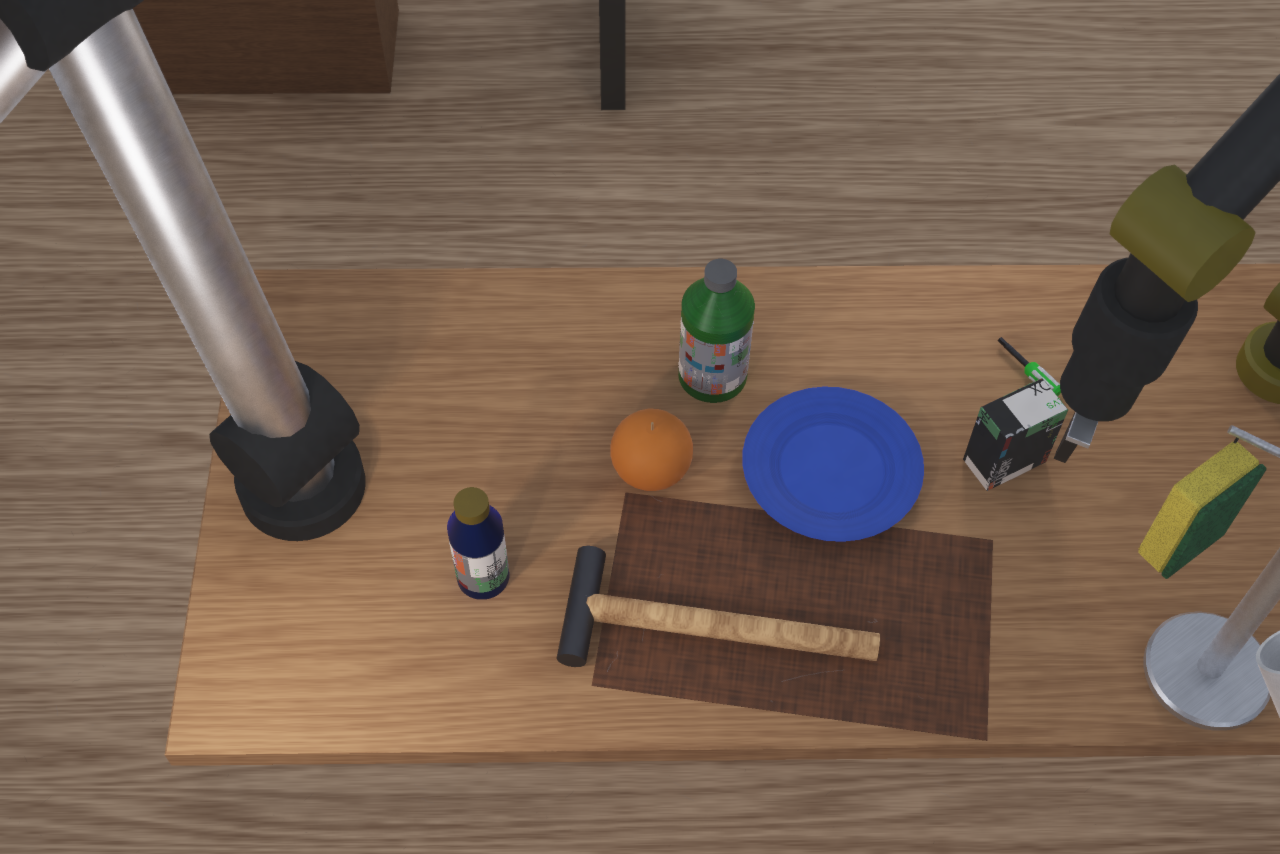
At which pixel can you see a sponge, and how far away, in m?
(1201,509), 1.129 m

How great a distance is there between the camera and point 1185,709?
1389mm

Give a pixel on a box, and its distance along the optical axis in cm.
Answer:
(1014, 434), 144.9 cm

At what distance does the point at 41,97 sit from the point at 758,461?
1.998m

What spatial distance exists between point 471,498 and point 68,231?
5.627 ft

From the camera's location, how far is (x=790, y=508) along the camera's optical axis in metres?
1.500

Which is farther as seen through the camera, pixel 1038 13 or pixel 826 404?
pixel 1038 13

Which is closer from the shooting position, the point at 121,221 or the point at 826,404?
the point at 826,404

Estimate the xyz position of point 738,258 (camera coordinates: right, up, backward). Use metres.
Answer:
(0.172, 0.294, -2.764)

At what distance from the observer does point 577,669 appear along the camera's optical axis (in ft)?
4.662

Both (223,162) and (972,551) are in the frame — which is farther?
(223,162)

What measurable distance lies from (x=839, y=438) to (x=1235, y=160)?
579 millimetres

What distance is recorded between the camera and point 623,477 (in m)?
1.491

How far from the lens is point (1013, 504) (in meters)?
1.517

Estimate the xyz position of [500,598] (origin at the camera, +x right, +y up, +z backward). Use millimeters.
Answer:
(-128, -158, -1459)

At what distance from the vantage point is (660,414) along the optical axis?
1488 mm

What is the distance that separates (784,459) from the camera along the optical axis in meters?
1.537

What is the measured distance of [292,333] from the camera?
5.315 feet

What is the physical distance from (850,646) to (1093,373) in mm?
369
